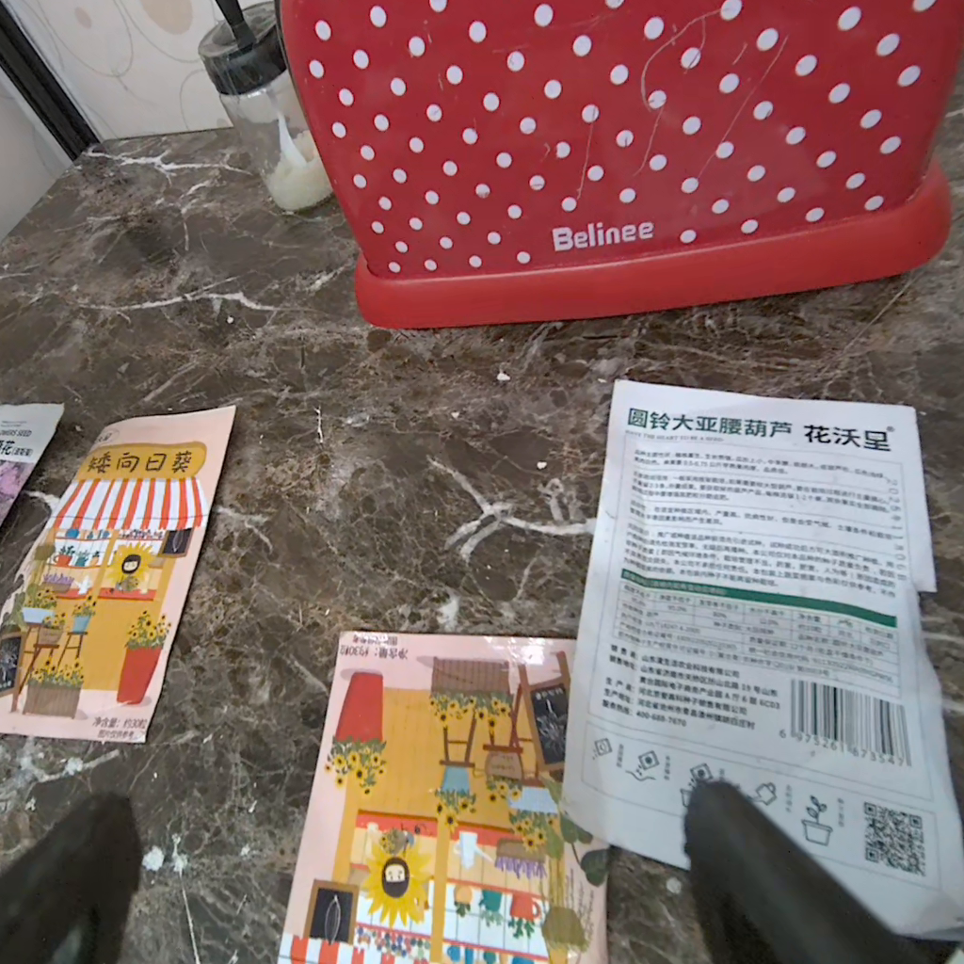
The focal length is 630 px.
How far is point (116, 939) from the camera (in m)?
0.09
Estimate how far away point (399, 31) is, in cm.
23.6
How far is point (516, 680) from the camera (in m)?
0.24
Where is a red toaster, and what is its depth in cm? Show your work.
Position in the image: (622, 100)
Endpoints: (305, 112), (942, 112)
Size in pixels = 942 - 305 = 637 px
Actual size ≈ 24.1 cm
Depth = focal length · actual size / size in pixels = 630 · 24.1 / 637 = 23.8 cm
